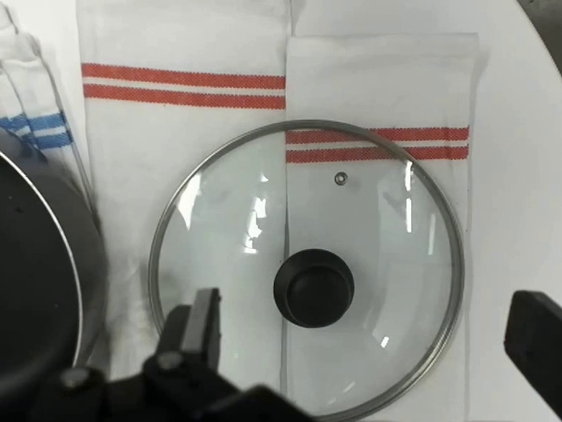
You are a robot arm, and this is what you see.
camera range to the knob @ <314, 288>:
14.9 in
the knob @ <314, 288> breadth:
2.3 in
